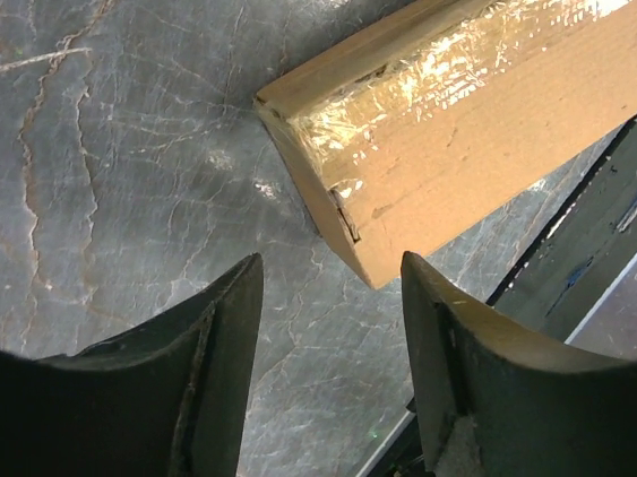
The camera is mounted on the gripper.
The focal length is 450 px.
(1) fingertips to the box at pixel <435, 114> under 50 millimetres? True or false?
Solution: False
